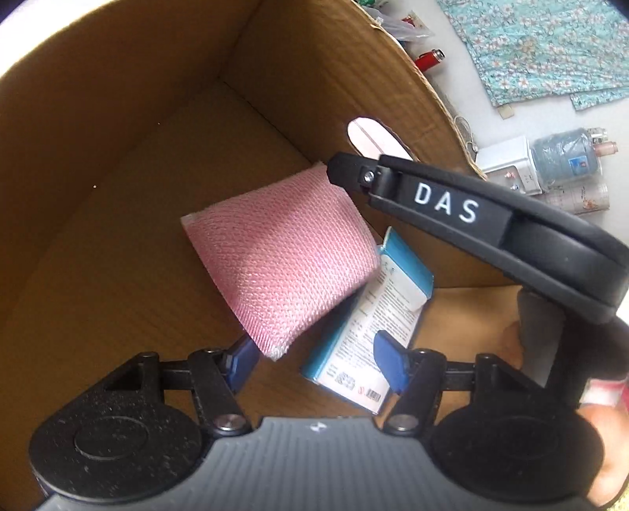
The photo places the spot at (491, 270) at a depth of 0.208 m.
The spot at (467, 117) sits 1.426 m from the camera.
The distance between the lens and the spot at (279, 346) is 0.148 m.
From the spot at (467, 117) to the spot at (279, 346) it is 1.832 m.
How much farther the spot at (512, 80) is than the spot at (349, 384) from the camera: 0.876 m.
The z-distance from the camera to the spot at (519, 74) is 1.013 m.
